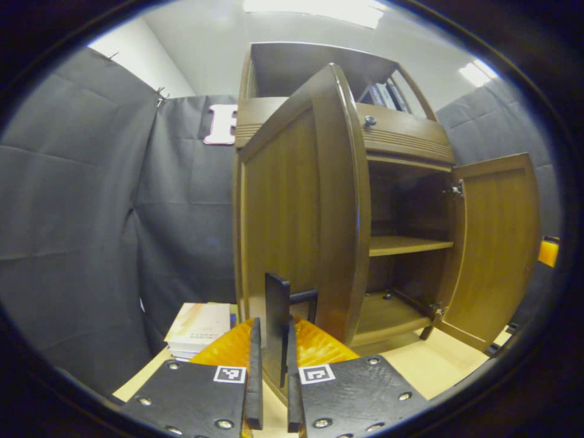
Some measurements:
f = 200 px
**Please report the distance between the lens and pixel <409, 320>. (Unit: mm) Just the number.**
452

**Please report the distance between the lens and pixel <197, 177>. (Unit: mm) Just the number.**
909

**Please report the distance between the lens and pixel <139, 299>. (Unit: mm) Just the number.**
664

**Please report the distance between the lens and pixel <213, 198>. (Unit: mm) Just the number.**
925

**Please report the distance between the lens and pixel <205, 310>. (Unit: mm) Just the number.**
574

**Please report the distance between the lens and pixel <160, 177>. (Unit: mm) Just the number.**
845

